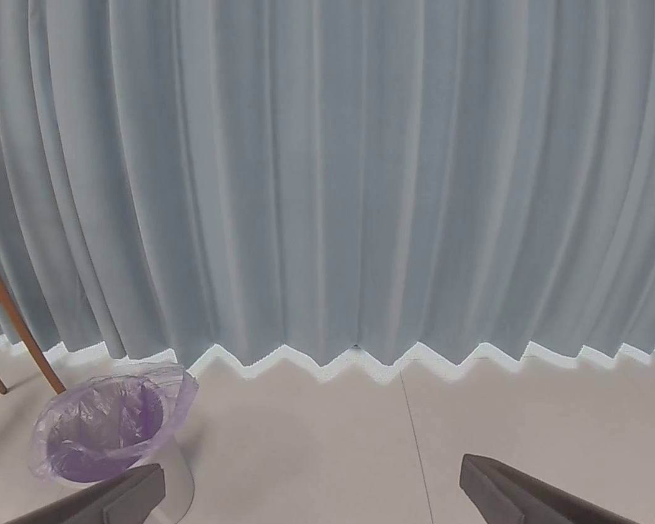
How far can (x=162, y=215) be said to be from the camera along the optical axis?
27.63 inches

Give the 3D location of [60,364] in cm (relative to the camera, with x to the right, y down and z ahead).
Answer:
(-89.4, 31.4, 83.4)

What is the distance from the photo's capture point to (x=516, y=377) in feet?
2.64

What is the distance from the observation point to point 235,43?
1.879ft

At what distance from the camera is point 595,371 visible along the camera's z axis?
0.80 metres

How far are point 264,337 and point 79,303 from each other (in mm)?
594

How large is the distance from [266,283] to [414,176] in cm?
44.1

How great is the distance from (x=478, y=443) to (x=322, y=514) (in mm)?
388

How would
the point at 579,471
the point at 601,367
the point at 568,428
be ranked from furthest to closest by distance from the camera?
the point at 601,367, the point at 568,428, the point at 579,471

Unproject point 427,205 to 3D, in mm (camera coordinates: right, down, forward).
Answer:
(216, -126, 691)

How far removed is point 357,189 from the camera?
0.72 metres

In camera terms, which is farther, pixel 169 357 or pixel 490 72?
pixel 169 357

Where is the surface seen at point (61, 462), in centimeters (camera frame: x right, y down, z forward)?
(-39.8, 28.3, 32.8)

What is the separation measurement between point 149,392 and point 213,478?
24.9cm

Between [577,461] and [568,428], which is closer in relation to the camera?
[577,461]

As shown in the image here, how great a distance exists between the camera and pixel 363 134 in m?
0.67

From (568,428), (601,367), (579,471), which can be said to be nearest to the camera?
(579,471)

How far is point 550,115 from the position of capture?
1.953 ft

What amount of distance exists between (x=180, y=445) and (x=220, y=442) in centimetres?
9.6

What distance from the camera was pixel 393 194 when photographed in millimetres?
664

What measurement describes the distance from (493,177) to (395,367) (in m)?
0.55

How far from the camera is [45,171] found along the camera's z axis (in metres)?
0.66

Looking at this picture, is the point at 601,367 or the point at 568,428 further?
the point at 601,367
